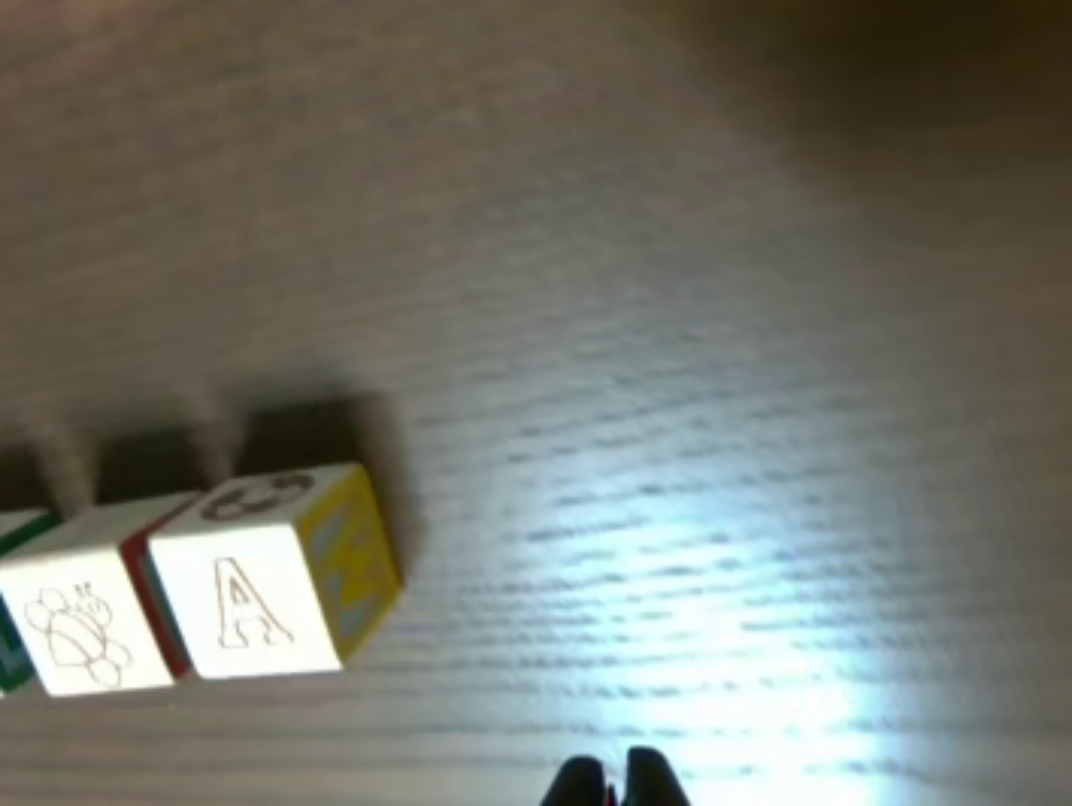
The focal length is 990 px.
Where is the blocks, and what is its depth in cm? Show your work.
Position in the image: (31, 592)
Endpoints: (91, 511), (113, 689)
Apparent size = sqrt((113 - 91)^2 + (689 - 511)^2) = 179 px
Actual size ≈ 3.6 cm
Distance from the camera = focal length * actual size / apparent size = 990 * 3.6 / 179 = 19.9 cm
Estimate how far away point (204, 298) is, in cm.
18.8
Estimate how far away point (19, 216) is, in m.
0.191
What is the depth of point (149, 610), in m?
0.181
